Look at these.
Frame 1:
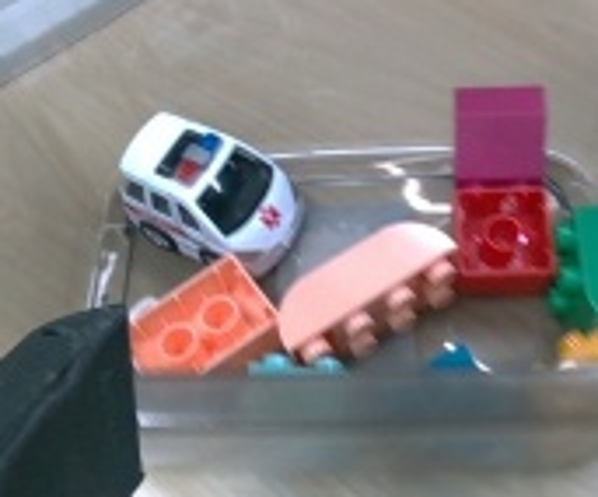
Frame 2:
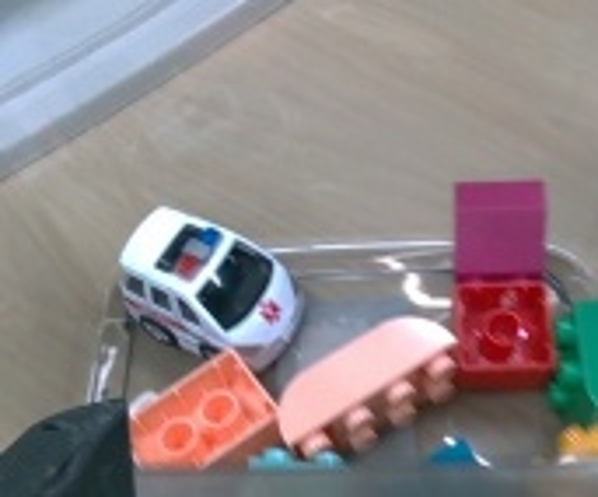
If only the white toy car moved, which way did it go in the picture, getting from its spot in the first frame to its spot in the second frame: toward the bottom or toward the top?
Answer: toward the bottom
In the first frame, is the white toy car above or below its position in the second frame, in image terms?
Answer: above
